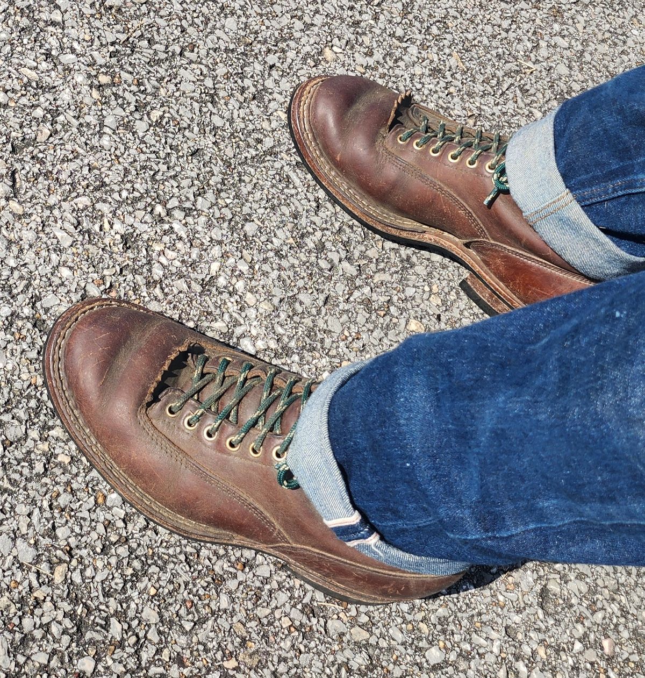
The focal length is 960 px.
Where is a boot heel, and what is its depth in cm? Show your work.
Pixel: (484, 295)
Endpoints: (462, 280), (504, 312)
Size in pixels = sqrt((504 - 462)^2 + (312 - 280)^2) = 53 px
Real size: about 4.2 cm
Distance = focal length * real size / size in pixels = 960 * 4.2 / 53 = 76.1 cm
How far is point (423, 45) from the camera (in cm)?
86.7
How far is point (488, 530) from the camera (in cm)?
52.0
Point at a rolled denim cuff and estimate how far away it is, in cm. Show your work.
Pixel: (335, 491)
Endpoints: (303, 409), (405, 570)
Size in pixels = sqrt((405 - 303)^2 + (570 - 409)^2) = 191 px
Real size: about 11.3 cm
Distance = focal length * real size / size in pixels = 960 * 11.3 / 191 = 56.8 cm
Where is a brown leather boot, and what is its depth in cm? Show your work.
Pixel: (203, 441)
Endpoints: (57, 322), (416, 597)
Size in pixels = sqrt((416 - 57)^2 + (597 - 322)^2) = 452 px
Real size: about 29.6 cm
Distance = focal length * real size / size in pixels = 960 * 29.6 / 452 = 62.9 cm
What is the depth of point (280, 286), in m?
0.73
